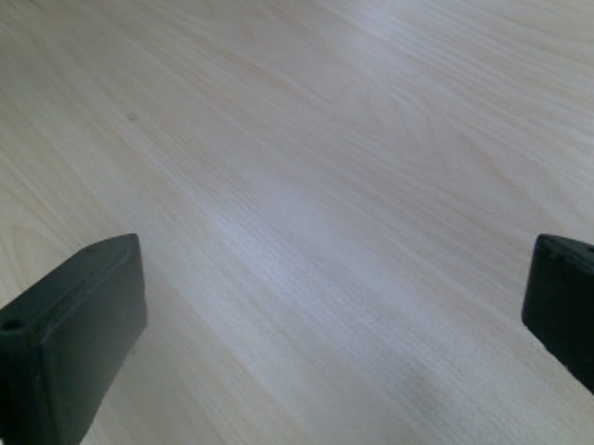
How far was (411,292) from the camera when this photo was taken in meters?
0.17

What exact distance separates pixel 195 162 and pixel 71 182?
0.07m

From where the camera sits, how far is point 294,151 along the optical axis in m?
0.21

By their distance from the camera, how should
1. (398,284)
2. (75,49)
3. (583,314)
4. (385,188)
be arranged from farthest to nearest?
(75,49)
(385,188)
(398,284)
(583,314)

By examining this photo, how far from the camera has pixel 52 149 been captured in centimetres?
21.9

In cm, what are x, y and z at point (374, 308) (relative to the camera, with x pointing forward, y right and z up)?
(16.3, 3.1, -3.5)

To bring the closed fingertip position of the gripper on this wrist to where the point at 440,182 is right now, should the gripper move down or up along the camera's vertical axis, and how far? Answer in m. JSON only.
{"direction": "up", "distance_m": 0.025}

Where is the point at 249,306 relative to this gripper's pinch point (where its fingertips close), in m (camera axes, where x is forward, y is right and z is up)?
(0.055, -0.028, -0.029)

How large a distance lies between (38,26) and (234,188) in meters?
0.21

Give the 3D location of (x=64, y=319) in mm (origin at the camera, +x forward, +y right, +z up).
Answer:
(63, -36, -15)

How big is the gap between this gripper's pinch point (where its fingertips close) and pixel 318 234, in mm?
69

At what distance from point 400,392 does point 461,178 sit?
0.10 metres

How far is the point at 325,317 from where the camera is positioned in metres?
0.16

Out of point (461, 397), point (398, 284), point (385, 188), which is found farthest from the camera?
point (385, 188)

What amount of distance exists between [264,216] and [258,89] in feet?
0.27

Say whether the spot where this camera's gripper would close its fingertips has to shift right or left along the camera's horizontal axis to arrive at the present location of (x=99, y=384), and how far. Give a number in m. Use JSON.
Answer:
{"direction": "left", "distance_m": 0.045}

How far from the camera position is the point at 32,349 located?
57mm

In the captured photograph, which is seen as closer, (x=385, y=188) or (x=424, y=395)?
(x=424, y=395)

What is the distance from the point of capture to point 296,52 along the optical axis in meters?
0.24

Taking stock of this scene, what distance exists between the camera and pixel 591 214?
176 mm

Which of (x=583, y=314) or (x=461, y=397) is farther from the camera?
(x=461, y=397)

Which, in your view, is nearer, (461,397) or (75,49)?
(461,397)

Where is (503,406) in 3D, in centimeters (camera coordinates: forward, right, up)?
(14.2, 7.4, -6.6)

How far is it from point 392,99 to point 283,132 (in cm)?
6.2

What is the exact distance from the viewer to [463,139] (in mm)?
201

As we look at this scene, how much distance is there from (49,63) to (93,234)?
0.14 meters

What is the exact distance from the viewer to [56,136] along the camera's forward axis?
224 mm
